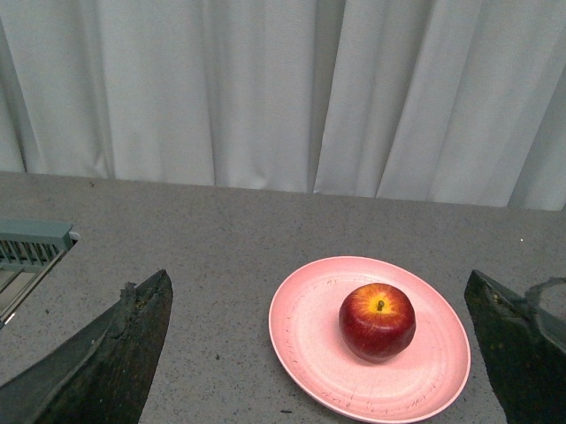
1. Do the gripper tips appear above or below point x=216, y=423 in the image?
Above
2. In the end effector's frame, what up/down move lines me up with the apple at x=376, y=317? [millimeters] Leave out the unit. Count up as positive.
-201
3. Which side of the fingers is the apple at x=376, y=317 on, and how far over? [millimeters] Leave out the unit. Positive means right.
+86
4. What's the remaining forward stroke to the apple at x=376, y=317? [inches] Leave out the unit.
7.1
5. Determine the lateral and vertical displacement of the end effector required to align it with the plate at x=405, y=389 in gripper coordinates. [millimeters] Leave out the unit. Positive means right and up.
(+118, -270)
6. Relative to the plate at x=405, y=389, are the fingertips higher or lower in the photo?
Higher
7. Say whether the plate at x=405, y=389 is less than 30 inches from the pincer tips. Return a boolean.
True
